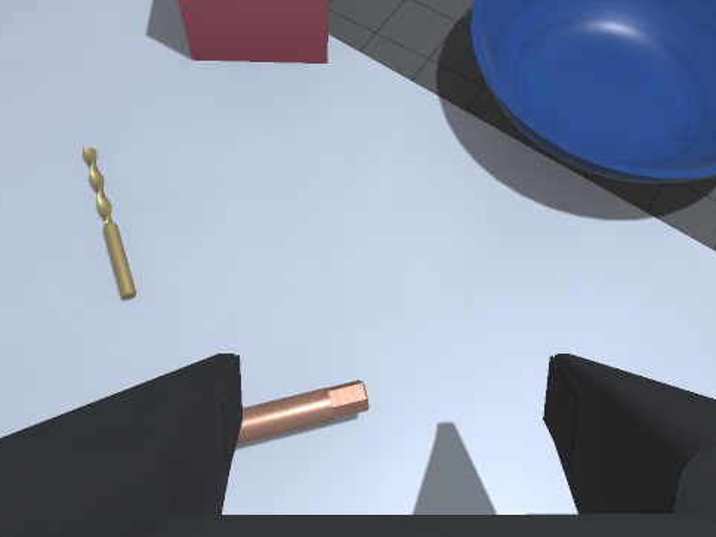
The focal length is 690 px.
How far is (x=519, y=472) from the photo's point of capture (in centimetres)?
19.3

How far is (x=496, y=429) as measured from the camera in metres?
0.20

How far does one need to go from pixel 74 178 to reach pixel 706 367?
21.0 cm

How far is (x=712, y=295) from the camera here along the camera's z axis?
220 mm

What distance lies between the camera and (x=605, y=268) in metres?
0.22

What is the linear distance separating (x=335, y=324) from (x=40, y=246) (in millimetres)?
97

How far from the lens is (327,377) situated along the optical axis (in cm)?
20.3

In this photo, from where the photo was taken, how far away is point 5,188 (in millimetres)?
226

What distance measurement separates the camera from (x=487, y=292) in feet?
0.71

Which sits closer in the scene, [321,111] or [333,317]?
[333,317]

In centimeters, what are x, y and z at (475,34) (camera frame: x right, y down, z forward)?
(3.9, -7.7, 22.3)

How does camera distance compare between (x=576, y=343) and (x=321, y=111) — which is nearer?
(x=576, y=343)

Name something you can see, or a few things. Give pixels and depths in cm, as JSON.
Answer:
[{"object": "bowl", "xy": [636, 58], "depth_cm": 25.9}]

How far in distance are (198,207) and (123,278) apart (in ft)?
0.11

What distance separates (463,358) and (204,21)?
146 millimetres

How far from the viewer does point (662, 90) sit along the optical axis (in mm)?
252

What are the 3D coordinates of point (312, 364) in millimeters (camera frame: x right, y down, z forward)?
(-13, 28, 204)
